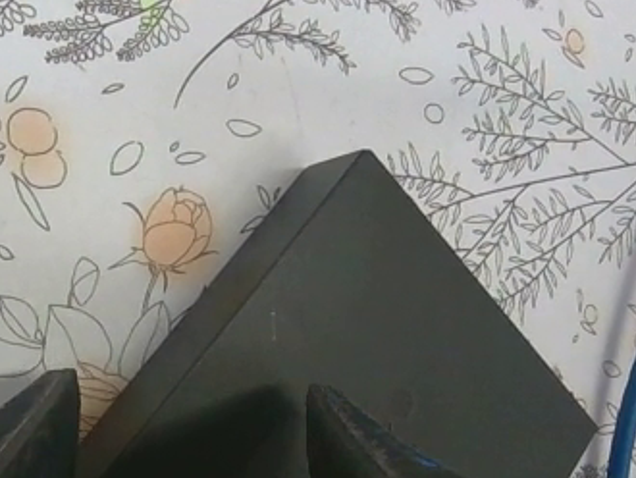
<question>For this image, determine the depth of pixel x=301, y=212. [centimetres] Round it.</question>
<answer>17 centimetres.</answer>
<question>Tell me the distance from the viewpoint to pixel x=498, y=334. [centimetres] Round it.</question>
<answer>19 centimetres.</answer>
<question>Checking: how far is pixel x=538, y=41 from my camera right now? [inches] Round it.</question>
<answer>9 inches.</answer>
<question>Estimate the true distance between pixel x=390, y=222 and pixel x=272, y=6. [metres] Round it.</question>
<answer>0.06 metres.</answer>
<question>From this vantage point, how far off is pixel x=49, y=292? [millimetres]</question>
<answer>153 millimetres.</answer>
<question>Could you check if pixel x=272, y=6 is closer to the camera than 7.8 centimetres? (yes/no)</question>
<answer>No.</answer>
